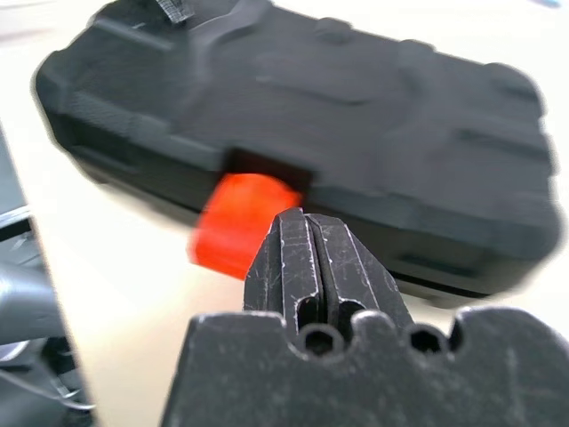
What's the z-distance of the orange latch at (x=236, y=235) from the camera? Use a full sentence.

From the lens, the orange latch at (x=236, y=235) is about 4.6 inches away.

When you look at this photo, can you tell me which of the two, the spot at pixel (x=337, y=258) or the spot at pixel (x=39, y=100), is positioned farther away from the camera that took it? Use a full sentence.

From the camera's viewpoint, the farther of the spot at pixel (x=337, y=258) and the spot at pixel (x=39, y=100) is the spot at pixel (x=39, y=100).

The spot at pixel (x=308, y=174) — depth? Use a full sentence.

In camera coordinates, the spot at pixel (x=308, y=174) has a depth of 5.3 inches.

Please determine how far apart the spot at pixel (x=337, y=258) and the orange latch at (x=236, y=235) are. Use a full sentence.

In the real scene, the spot at pixel (x=337, y=258) and the orange latch at (x=236, y=235) are separated by 2.0 inches, point to point.

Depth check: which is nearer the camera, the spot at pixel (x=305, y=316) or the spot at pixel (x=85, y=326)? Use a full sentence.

Comparing the spot at pixel (x=305, y=316) and the spot at pixel (x=85, y=326), the smaller distance from the camera belongs to the spot at pixel (x=305, y=316).

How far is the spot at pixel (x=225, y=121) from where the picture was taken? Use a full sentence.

The estimated depth of the spot at pixel (x=225, y=121) from the camera is 5.9 inches.

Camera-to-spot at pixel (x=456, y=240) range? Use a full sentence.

The distance between the lens and the spot at pixel (x=456, y=240) is 5.3 inches.

